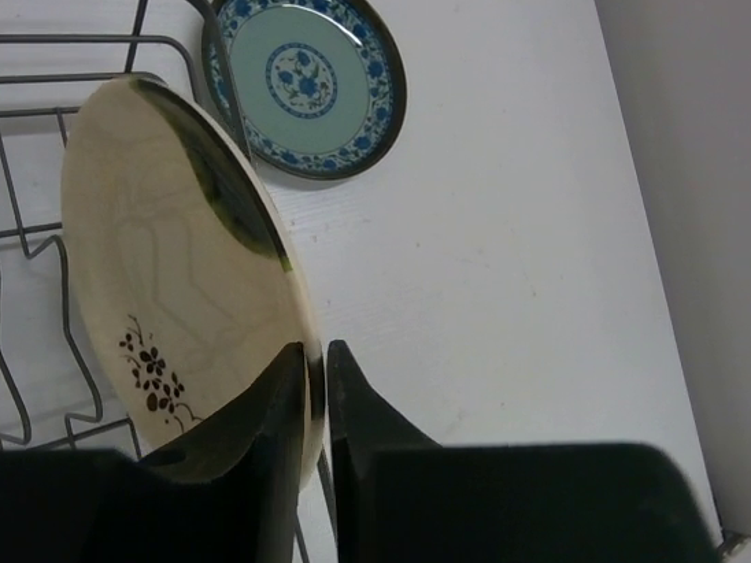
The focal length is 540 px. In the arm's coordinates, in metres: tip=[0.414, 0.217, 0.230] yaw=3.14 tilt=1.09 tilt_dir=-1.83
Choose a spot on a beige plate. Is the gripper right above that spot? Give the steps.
Beige plate: at (188, 280)
Spot straight below the gripper: (316, 353)
Error right in the picture ≈ -0.026 m
Error up in the picture ≈ 0.027 m
Picture right, in the arm's axes = (cos(yaw), sin(yaw)) = (cos(3.14), sin(3.14)) = (-1.000, 0.002)
Picture up, in the arm's axes = (-sin(yaw), cos(yaw)) = (-0.002, -1.000)
Move = error right * picture right + error up * picture up = -0.026 * (-1.000, 0.002) + 0.027 * (-0.002, -1.000) = (0.026, -0.027) m
Target = tip + move = (0.414, 0.217) + (0.026, -0.027) = (0.440, 0.190) m
Length of the move = sqrt(0.026^2 + (-0.027)^2) = 0.037 m
Lined up (within 0.02 m)? 0.037 >= 0.02, so no
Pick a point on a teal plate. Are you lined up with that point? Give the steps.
Teal plate: at (315, 63)
Spot straight below the gripper: (316, 353)
Error right in the picture ≈ 0.082 m
Error up in the picture ≈ 0.211 m
Picture right, in the arm's axes = (cos(yaw), sin(yaw)) = (cos(3.14), sin(3.14)) = (-1.000, 0.002)
Picture up, in the arm's axes = (-sin(yaw), cos(yaw)) = (-0.002, -1.000)
Move = error right * picture right + error up * picture up = 0.082 * (-1.000, 0.002) + 0.211 * (-0.002, -1.000) = (-0.082, -0.211) m
Target = tip + move = (0.414, 0.217) + (-0.082, -0.211) = (0.332, 0.006) m
Length of the move = sqrt((-0.082)^2 + (-0.211)^2) = 0.226 m
Lined up (within 0.02 m)? 0.226 >= 0.02, so no
